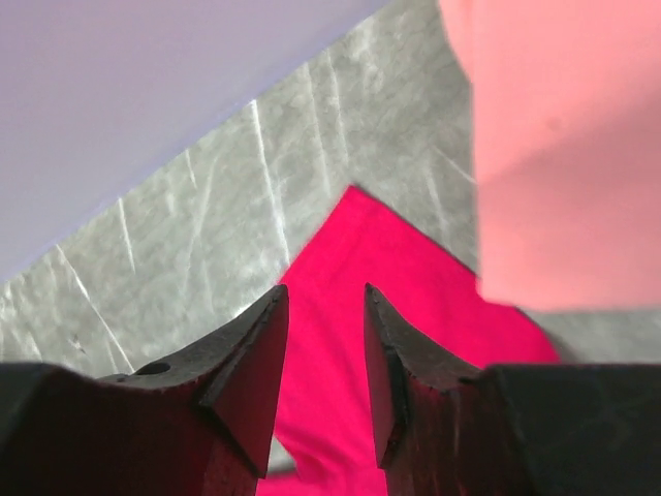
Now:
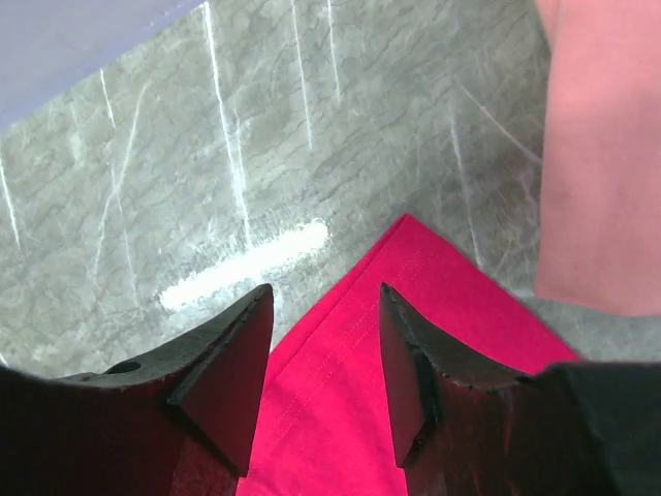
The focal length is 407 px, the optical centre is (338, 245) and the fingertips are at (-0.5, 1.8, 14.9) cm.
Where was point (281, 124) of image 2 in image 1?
[308, 180]
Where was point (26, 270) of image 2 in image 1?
[139, 289]
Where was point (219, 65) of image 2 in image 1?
[264, 142]
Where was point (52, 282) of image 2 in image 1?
[156, 298]
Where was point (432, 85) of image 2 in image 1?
[413, 146]
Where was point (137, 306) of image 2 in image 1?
[213, 314]
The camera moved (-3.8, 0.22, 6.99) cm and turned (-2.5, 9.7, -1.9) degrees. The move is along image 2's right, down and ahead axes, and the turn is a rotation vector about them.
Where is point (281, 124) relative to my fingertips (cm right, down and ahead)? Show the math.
Same point in image 1: (308, 180)
Lens distortion: small
Corrected for the turn = (308, 180) rotated by (2.5, -9.7, 1.9) degrees = (239, 157)
Shift in x = 239 − 281 = -42 px
Pixels from centre = 239 − 338 = -99 px
Depth = (focal length × move right − pixels from centre × move ahead) / shift = (407 × (-3.8) − (-99) × 6.99) / (-42) = (-1546.6 − (-692.01)) / (-42) = -854.59 / (-42) = 20.3 cm
Right of the camera = (x − centre x) × depth / focal length = (281 − 338) × 20.3 / 407 = -2.8 cm
Down from the camera = (y − centre y) × depth / focal length = (124 − 245) × 20.3 / 407 = -6.0 cm
Offset = (right, down, depth) − fingertips = (-2.8, -6.0, 20.3) − (-0.5, 1.8, 14.9) = (-2.3, -7.8, 5.4) cm
Would the fingertips close on that exact spot? no
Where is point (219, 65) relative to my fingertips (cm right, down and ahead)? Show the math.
Same point in image 1: (264, 142)
Lens distortion: small
Corrected for the turn = (264, 142) rotated by (2.5, -9.7, 1.9) degrees = (192, 114)
Shift in y = 114 − 65 = 49 px
Pixels from centre = 114 − 245 = -131 px
Depth = (focal length × move down − pixels from centre × move ahead) / shift = (407 × 0.22 − (-131) × 6.99) / 49 = (89.54 − (-915.69)) / 49 = 1005.23 / 49 = 20.5 cm
Right of the camera = (x − centre x) × depth / focal length = (219 − 338) × 20.5 / 407 = -6.0 cm
Down from the camera = (y − centre y) × depth / focal length = (65 − 245) × 20.5 / 407 = -9.1 cm
Offset = (right, down, depth) − fingertips = (-6.0, -9.1, 20.5) − (-0.5, 1.8, 14.9) = (-5.5, -10.9, 5.6) cm
Would the fingertips close on that exact spot? no
